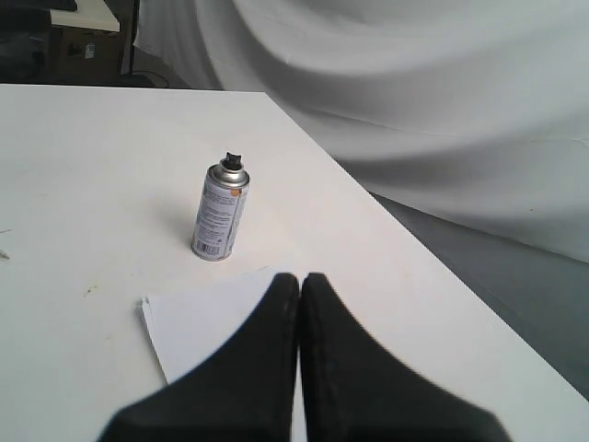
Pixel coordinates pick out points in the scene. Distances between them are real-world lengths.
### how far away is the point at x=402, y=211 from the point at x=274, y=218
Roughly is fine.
53 centimetres

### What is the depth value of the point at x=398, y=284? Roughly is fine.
71 centimetres

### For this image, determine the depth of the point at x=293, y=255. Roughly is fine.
70 centimetres

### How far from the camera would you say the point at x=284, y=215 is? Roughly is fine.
78 centimetres

